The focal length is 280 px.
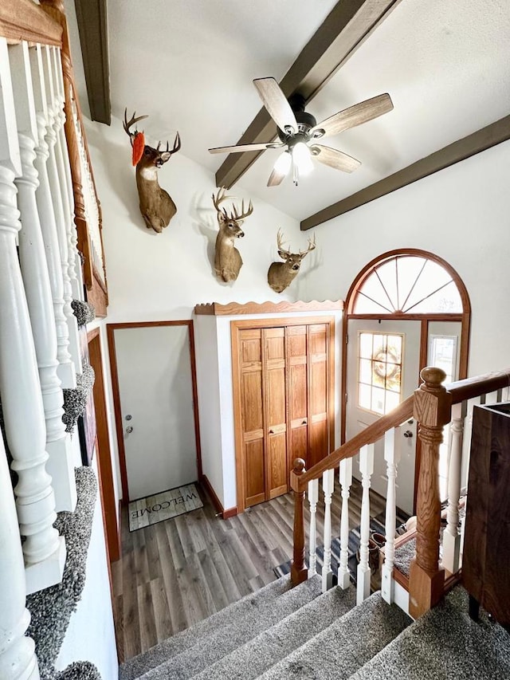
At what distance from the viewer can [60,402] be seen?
52cm

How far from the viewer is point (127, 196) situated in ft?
10.7

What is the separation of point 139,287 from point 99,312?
123 cm

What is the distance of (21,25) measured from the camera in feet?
1.62

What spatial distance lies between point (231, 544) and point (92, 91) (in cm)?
455

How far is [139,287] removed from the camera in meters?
3.40

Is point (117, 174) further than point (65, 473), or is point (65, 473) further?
point (117, 174)

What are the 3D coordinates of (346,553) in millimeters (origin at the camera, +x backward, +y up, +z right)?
(-1526, -1158, 495)

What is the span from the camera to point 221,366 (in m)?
3.00

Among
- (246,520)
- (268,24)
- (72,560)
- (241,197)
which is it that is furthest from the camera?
(241,197)

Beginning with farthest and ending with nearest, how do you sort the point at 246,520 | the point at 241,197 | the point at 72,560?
the point at 241,197, the point at 246,520, the point at 72,560

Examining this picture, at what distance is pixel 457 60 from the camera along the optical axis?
177 cm

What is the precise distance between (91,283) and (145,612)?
2.60 meters

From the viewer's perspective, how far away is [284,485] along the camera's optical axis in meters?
3.52

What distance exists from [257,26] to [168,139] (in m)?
1.84

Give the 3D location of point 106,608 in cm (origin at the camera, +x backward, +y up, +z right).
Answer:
(-144, -137, -76)

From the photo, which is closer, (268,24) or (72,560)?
(72,560)

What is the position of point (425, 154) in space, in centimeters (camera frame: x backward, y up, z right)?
(-254, 168, 154)

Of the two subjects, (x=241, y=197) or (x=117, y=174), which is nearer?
(x=117, y=174)

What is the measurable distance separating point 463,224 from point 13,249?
3044 millimetres

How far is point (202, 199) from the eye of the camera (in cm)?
367

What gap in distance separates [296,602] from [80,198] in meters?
2.50

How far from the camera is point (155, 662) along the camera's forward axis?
5.81 feet
